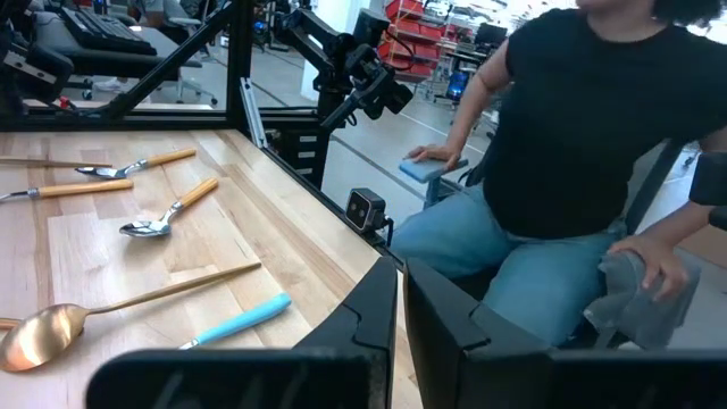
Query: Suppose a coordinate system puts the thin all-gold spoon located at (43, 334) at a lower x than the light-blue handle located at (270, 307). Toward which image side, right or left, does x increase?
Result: Right
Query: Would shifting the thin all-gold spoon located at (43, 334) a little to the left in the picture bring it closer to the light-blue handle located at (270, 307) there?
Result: No
